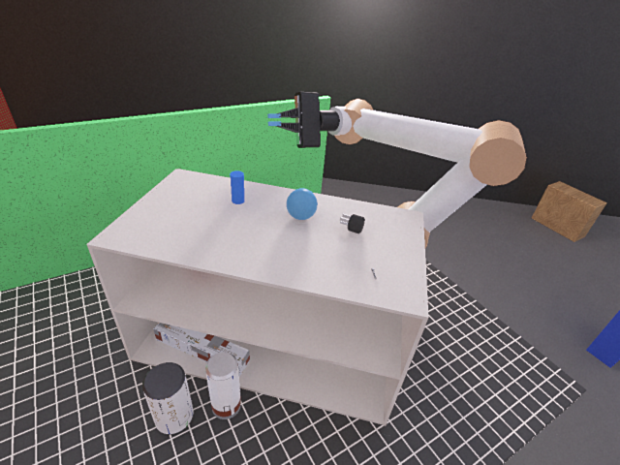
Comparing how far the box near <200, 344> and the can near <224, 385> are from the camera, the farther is the box.
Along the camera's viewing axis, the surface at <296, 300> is 0.71 m out.
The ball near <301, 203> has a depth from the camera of 0.63 m.
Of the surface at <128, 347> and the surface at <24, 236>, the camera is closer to the surface at <128, 347>.
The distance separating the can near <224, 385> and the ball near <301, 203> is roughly 0.33 m.
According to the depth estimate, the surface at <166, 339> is 0.77 m from the camera.
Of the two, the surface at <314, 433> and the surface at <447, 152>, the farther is the surface at <447, 152>.
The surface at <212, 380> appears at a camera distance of 0.60 m.
